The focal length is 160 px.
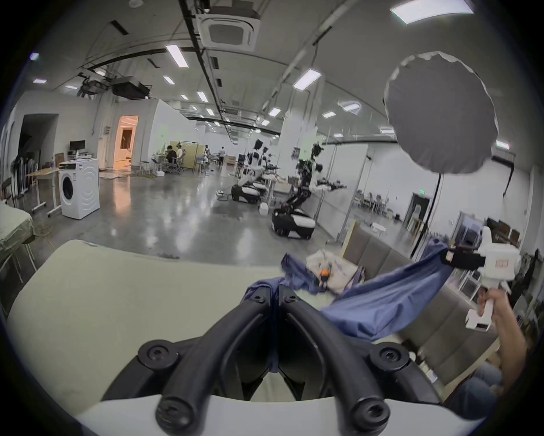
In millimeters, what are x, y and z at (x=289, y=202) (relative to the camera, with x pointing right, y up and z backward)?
(283, 253, -2664)

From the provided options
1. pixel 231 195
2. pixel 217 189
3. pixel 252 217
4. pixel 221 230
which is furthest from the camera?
pixel 217 189

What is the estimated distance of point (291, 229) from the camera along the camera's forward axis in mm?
2515

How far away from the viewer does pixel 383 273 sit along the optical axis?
2.374 feet

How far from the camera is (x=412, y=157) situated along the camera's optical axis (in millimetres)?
787

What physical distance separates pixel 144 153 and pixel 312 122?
6482 mm

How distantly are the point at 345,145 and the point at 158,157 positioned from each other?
20.403ft

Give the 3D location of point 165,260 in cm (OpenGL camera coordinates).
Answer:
(-59.7, -23.6, -77.4)

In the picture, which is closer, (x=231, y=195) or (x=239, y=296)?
(x=239, y=296)

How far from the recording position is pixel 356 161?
2418mm

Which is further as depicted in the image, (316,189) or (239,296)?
(316,189)

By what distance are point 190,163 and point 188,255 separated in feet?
18.399

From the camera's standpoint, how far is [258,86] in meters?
5.584

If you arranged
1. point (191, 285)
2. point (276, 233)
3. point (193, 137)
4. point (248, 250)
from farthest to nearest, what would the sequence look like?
point (193, 137)
point (276, 233)
point (248, 250)
point (191, 285)

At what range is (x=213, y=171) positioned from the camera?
6.300 meters

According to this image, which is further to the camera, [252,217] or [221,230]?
[252,217]

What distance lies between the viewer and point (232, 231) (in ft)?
7.913

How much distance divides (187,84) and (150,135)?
2561 millimetres

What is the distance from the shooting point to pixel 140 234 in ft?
5.364

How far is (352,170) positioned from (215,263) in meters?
2.523

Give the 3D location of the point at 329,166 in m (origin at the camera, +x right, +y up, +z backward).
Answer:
(1.215, 1.100, -3.229)

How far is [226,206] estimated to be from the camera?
348.3cm

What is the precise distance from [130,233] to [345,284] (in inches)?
92.86
